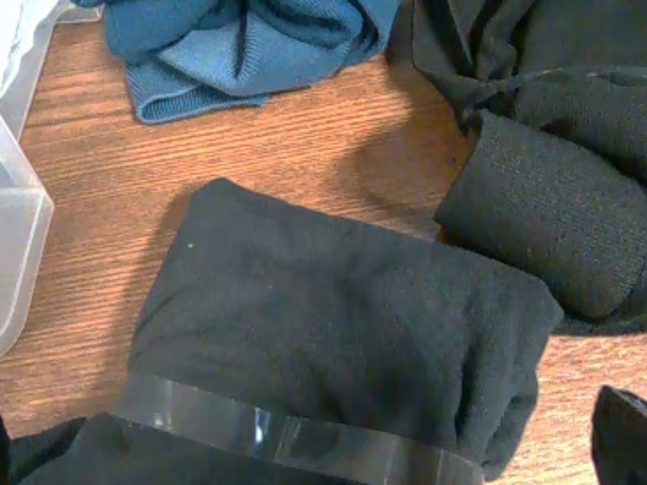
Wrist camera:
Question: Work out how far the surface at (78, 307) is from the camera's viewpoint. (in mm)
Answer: Maybe 197 mm.

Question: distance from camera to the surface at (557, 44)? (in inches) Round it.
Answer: The surface at (557, 44) sits about 8 in away.

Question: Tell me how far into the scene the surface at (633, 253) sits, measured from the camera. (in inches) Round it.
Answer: The camera is 6 in from the surface at (633, 253).

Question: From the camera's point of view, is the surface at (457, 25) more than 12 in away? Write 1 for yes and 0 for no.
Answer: 0

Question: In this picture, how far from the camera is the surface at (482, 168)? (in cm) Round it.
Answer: Somewhere near 16 cm.

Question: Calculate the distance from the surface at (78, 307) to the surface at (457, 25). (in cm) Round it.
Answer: 17 cm or so.

